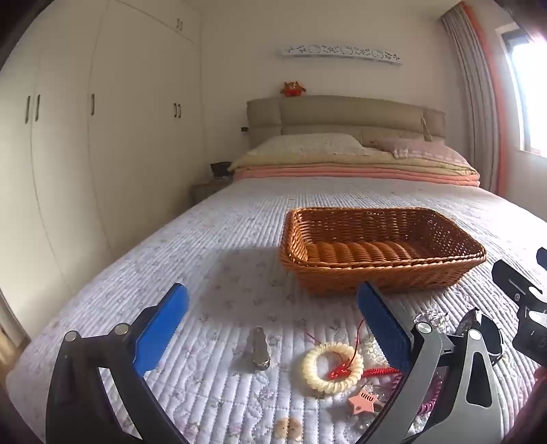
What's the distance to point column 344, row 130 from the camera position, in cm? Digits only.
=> 149.4
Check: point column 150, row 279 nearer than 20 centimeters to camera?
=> No.
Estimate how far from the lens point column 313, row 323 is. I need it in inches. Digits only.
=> 7.9
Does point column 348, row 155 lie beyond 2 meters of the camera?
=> No.
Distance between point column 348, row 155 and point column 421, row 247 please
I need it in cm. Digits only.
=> 92.2
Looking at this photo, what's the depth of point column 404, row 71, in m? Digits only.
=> 1.316
